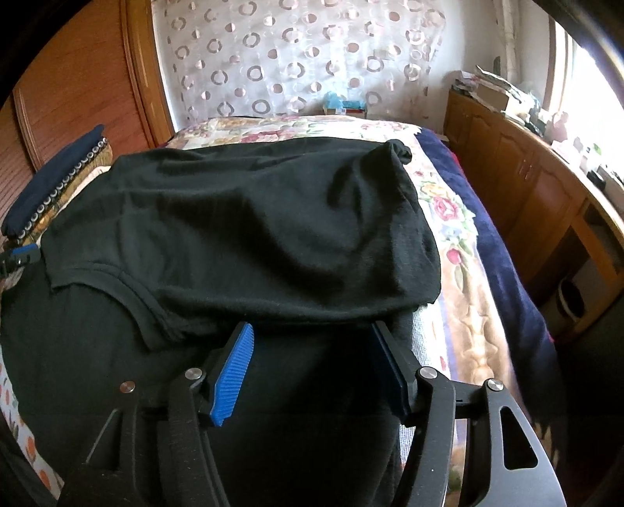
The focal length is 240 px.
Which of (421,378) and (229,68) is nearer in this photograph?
(421,378)

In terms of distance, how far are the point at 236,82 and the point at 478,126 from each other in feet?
5.699

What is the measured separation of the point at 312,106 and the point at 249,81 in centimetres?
52.9

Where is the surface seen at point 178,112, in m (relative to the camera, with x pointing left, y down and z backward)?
(1.136, -1.326, -1.548)

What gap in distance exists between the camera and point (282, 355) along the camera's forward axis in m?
0.127

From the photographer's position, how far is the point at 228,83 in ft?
4.585

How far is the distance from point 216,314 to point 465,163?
171.7cm

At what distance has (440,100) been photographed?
4.395 ft

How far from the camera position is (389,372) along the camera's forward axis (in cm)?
8.3

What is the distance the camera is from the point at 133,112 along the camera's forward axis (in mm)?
793

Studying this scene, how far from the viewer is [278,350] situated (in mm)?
128

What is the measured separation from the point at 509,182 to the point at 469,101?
2.209 feet

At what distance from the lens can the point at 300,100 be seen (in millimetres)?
1527

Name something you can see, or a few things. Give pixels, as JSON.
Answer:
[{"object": "floral bedspread", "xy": [440, 202]}, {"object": "navy blanket", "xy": [504, 265]}, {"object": "wooden cabinet", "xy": [538, 183]}]

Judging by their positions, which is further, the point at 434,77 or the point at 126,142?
the point at 434,77

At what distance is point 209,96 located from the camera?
4.822ft

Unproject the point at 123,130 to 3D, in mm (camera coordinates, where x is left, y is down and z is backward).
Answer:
(914, -665, -771)

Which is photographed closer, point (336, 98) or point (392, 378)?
point (392, 378)
